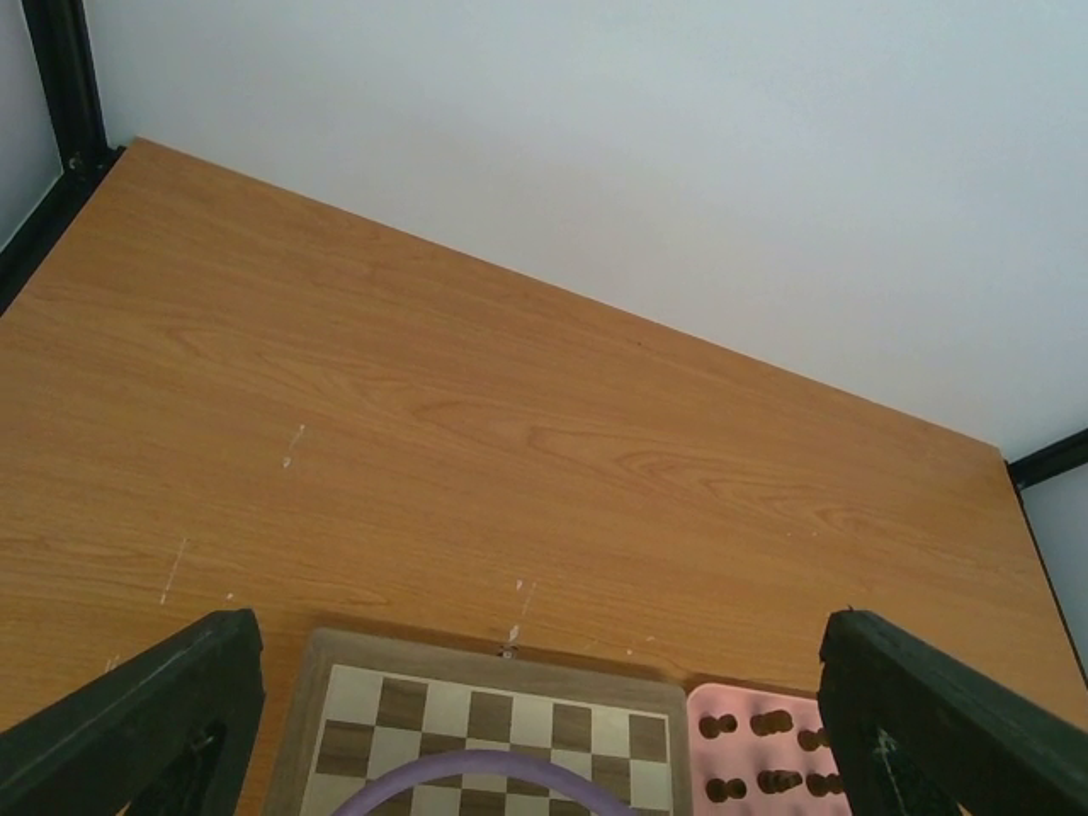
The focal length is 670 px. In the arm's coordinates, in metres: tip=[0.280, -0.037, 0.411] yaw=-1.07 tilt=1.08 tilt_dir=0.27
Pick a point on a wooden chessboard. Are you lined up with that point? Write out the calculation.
Wooden chessboard: at (379, 704)
Spot straight below the gripper: (281, 811)
Offset right in the image ≈ 0.047 m
Offset up in the image ≈ 0.060 m
Image right, in the arm's axes = (cos(yaw), sin(yaw)) = (cos(-1.07), sin(-1.07)) = (0.480, -0.877)
Image up, in the arm's axes = (-sin(yaw), cos(yaw)) = (0.877, 0.480)
Move = offset right * image right + offset up * image up = 0.047 * (0.480, -0.877) + 0.060 * (0.877, 0.480) = (0.075, -0.012) m
New position = tip + move = (0.280, -0.037) + (0.075, -0.012) = (0.355, -0.049) m
Length of the move = sqrt(0.075^2 + (-0.012)^2) = 0.076 m
Lined up (within 0.02 m)? 0.076 >= 0.02, so no
